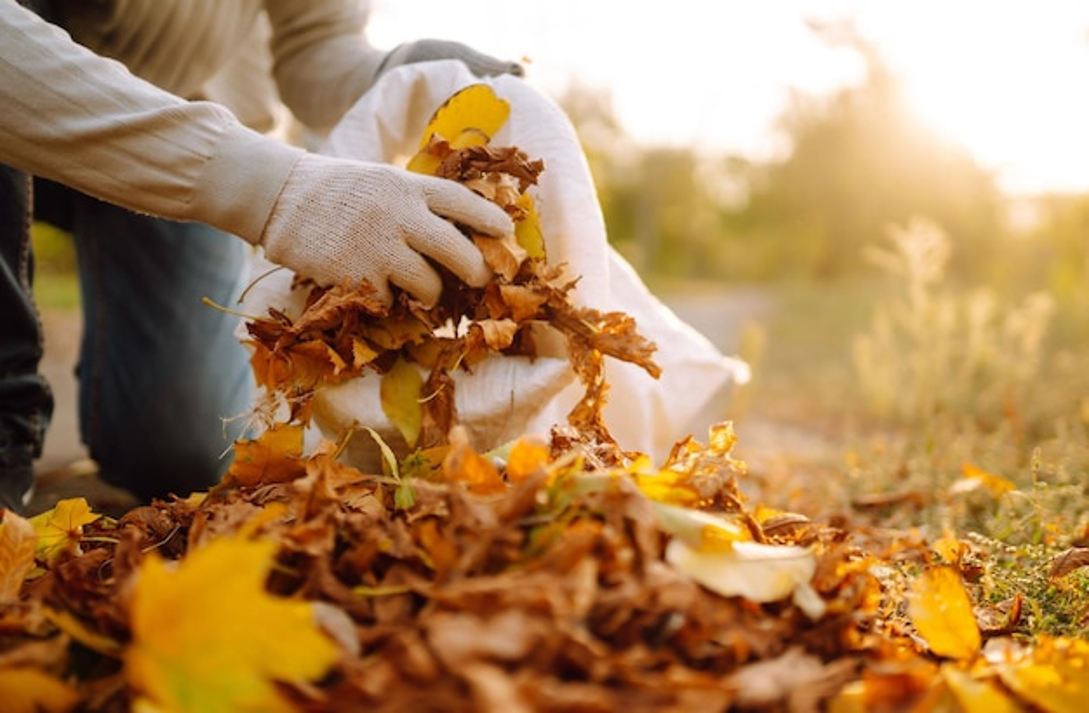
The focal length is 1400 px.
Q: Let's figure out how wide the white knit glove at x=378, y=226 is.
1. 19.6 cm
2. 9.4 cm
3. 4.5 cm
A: 2. 9.4 cm
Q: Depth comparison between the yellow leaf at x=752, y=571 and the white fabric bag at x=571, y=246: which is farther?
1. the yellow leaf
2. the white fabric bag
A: 2. the white fabric bag
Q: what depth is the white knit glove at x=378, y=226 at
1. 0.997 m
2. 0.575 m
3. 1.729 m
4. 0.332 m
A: 1. 0.997 m
